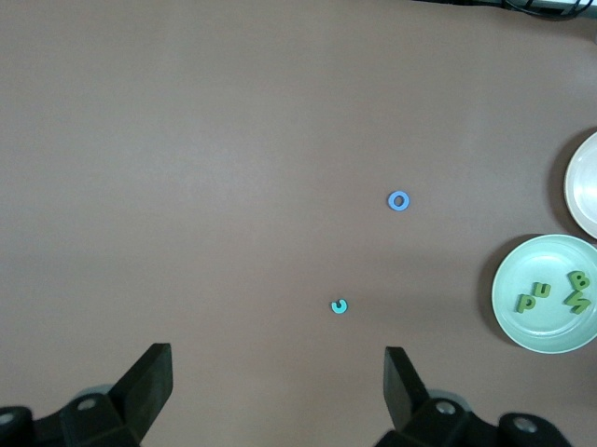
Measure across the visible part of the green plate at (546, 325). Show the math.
Actual size ≈ 19.5 cm
Edges: (544, 236), (544, 352)
Size in pixels = 352 - 236 = 116 px
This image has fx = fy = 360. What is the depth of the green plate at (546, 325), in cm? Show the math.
Distance from the camera = focal length · actual size / size in pixels = 360 · 19.5 / 116 = 60.5 cm
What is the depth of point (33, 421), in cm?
10.3
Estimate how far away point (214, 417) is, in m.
0.642
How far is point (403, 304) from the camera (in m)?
0.621
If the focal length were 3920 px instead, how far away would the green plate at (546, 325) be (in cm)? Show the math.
Distance from the camera = focal length · actual size / size in pixels = 3920 · 19.5 / 116 = 659.0 cm
